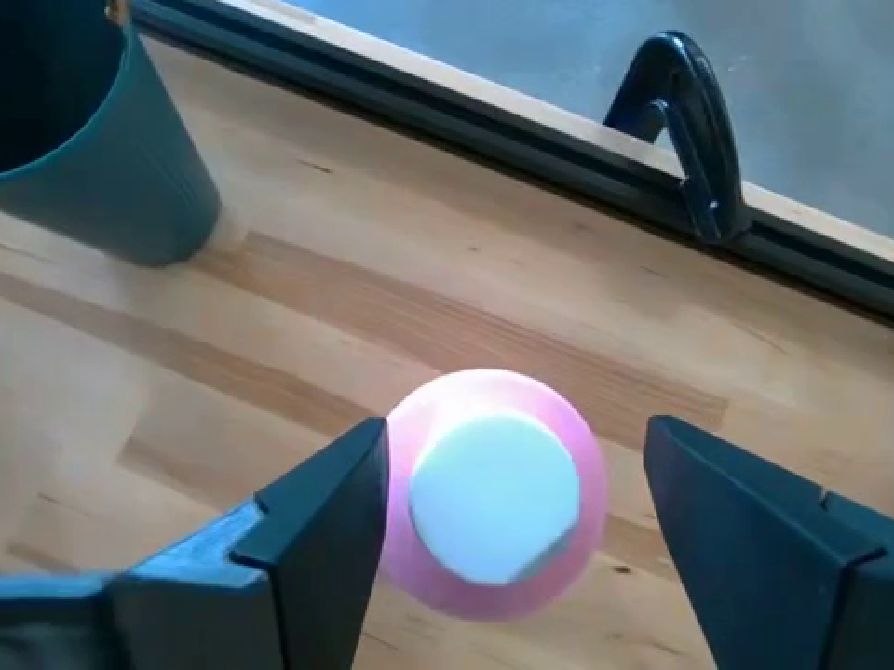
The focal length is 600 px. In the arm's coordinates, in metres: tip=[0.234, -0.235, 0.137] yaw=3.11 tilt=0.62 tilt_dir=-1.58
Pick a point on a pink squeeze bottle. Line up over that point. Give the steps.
Pink squeeze bottle: pixel (488, 488)
Where the gripper would land: (530, 436)
Offset right in the image: about -0.008 m
Offset up in the image: about -0.009 m
Image right, in the arm's axes = (cos(yaw), sin(yaw)) = (cos(3.11), sin(3.11)) = (-1.000, 0.032)
Image up, in the arm's axes = (-sin(yaw), cos(yaw)) = (-0.032, -1.000)
Move = offset right * image right + offset up * image up = -0.008 * (-1.000, 0.032) + (-0.009) * (-0.032, -1.000) = (0.008, 0.009) m
Target = tip + move = (0.234, -0.235) + (0.008, 0.009) = (0.242, -0.226) m
Length of the move = sqrt(0.008^2 + 0.009^2) = 0.012 m
Lined up before the move (within 0.02 m)? 0.012 < 0.02, so yes
